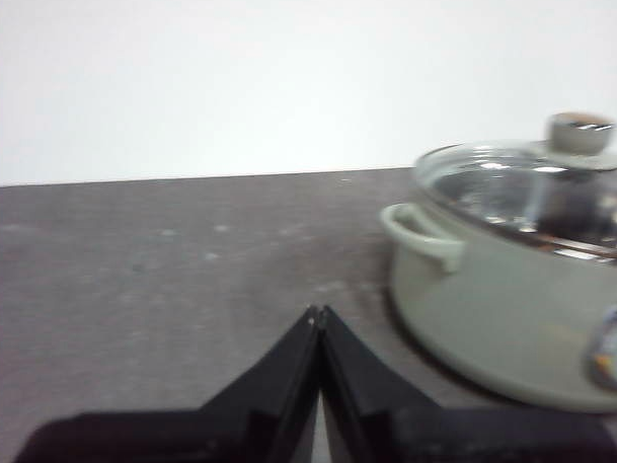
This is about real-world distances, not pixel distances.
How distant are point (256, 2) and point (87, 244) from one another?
1.372 feet

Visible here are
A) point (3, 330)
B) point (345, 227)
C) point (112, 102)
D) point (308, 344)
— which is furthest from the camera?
point (112, 102)

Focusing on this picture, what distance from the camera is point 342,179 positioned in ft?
2.544

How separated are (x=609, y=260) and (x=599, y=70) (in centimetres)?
76.7

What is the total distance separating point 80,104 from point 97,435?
28.75 inches

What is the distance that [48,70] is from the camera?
0.654 meters

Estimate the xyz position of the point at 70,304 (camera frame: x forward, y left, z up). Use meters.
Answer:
(0.435, 0.221, -0.068)

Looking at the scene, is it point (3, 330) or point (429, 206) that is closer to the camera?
point (429, 206)

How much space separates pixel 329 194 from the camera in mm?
714

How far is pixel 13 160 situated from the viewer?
2.273ft

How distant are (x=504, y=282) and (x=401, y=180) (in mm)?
495

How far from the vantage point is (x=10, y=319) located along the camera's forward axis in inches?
16.23

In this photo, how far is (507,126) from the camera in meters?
0.866

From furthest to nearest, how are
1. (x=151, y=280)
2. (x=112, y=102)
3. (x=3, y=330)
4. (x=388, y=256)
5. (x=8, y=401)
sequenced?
1. (x=112, y=102)
2. (x=388, y=256)
3. (x=151, y=280)
4. (x=3, y=330)
5. (x=8, y=401)

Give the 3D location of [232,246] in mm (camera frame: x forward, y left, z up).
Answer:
(549, 90, -18)

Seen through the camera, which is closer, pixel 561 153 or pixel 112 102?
pixel 561 153

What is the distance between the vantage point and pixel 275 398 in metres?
0.082

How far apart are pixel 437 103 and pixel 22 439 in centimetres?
75.0

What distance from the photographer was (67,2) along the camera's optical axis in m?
0.627

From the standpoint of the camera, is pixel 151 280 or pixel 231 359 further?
pixel 151 280

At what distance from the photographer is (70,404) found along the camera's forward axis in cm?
33.1

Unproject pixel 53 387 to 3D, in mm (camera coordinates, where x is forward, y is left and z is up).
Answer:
(344, 187, -115)

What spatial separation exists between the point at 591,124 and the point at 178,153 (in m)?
0.587
